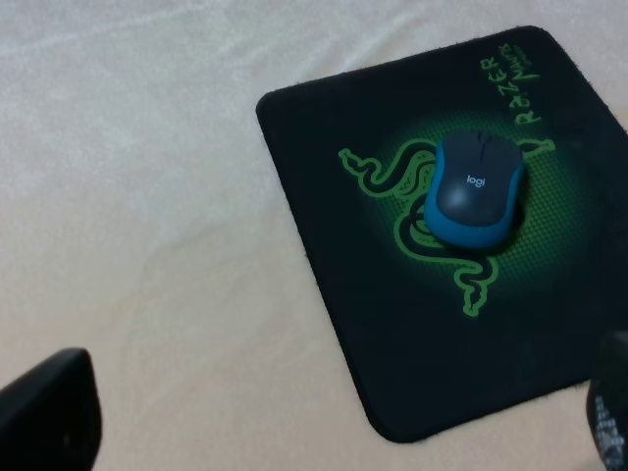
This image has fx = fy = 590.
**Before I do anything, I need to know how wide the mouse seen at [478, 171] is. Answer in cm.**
approx. 5.3 centimeters

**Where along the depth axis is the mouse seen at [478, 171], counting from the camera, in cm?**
approx. 37.5 centimeters

